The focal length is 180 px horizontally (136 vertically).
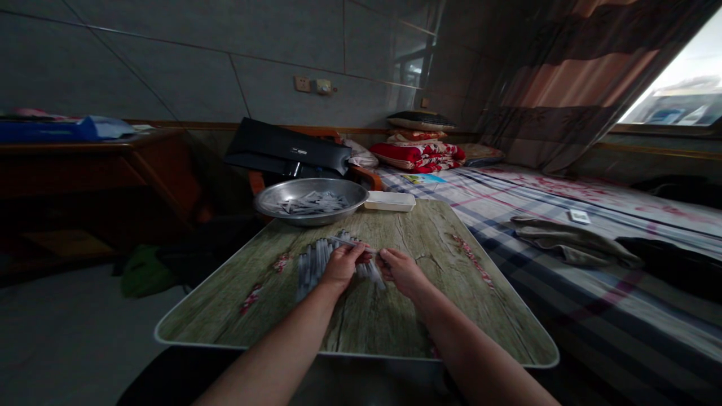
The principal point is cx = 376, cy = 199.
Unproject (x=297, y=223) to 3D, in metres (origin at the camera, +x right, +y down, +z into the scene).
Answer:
(-0.259, 0.104, 0.578)

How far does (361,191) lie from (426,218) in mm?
290

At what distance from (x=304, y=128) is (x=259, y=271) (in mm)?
1184

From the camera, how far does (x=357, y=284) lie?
385 mm

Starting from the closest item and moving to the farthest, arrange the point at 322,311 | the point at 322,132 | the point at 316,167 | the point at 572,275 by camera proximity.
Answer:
the point at 322,311, the point at 572,275, the point at 316,167, the point at 322,132

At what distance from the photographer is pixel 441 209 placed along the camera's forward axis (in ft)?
2.491

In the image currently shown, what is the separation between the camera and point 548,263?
20.87 inches

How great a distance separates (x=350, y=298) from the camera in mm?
353

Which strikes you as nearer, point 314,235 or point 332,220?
point 314,235

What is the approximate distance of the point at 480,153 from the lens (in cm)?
171.0

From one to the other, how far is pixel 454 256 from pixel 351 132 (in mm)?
1371

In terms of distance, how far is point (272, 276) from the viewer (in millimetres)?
391

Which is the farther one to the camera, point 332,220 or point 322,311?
point 332,220

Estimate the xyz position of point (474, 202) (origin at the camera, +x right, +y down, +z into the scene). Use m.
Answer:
(0.498, 0.015, 0.889)

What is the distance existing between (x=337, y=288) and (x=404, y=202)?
53.0 cm

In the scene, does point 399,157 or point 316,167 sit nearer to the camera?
point 316,167

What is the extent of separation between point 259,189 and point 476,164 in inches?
70.12

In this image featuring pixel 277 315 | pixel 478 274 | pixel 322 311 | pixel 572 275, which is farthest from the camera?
pixel 572 275

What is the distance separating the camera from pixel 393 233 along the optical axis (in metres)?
0.565

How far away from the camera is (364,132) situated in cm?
148.2

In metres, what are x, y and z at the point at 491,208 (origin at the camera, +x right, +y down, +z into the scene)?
(0.550, 0.054, 0.831)

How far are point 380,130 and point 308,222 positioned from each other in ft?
4.528

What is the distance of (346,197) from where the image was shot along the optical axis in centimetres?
73.9
